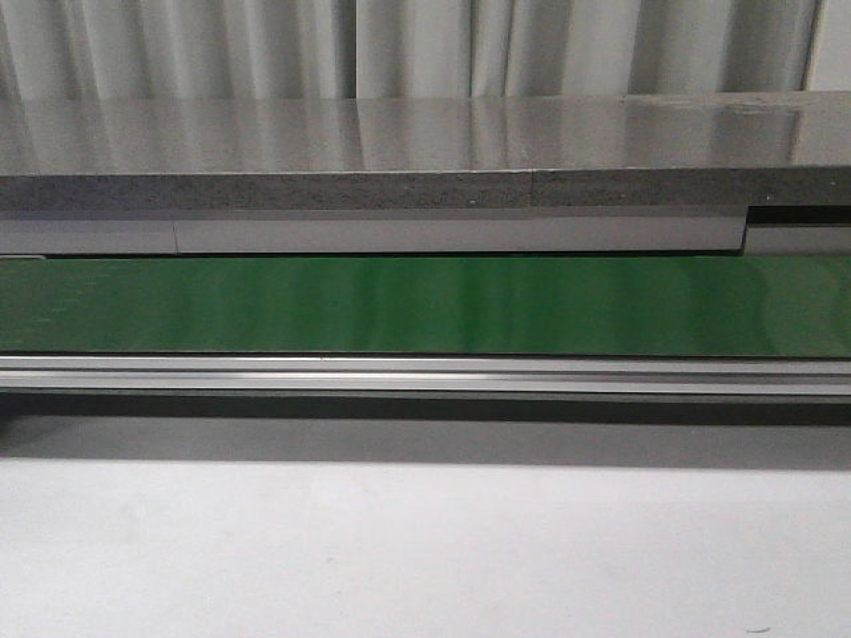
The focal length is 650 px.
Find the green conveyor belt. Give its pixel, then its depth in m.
(785, 305), 0.398 m
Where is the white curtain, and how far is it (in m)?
(51, 49), 1.261 m
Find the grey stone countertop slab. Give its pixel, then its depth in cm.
(271, 152), 129.0 cm
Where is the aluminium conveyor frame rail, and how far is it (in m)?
(528, 375), 0.360 m
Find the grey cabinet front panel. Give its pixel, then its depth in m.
(563, 230), 0.679 m
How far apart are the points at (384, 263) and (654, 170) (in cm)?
31.6
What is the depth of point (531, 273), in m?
0.455
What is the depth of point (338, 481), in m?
0.364
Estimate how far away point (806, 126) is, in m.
1.207
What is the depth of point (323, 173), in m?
0.651
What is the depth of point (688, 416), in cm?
41.5
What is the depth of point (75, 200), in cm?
67.2
